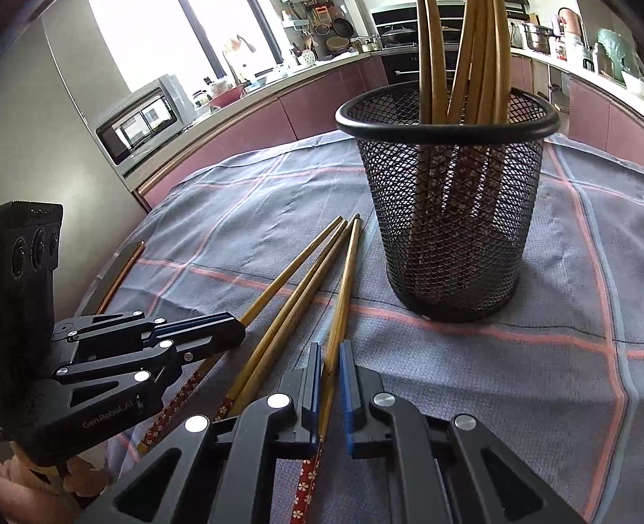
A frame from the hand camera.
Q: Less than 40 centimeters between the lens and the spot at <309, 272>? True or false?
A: true
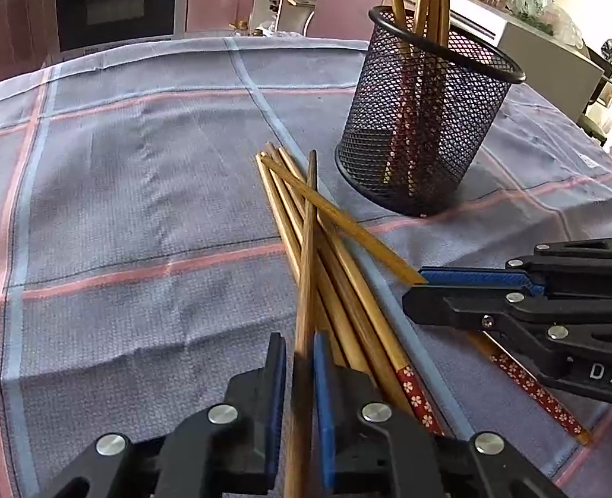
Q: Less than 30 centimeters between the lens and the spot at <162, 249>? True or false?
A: true
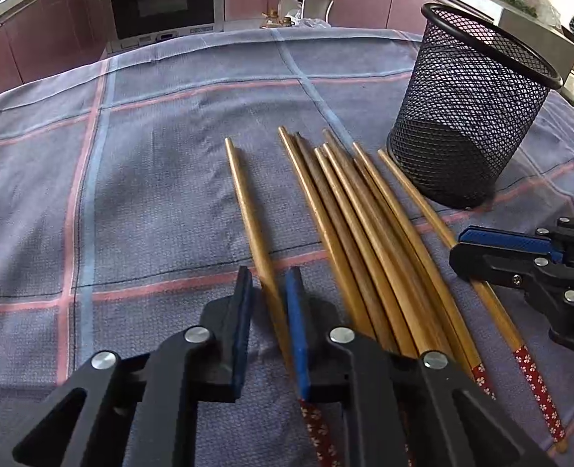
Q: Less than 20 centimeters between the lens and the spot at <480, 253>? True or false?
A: true
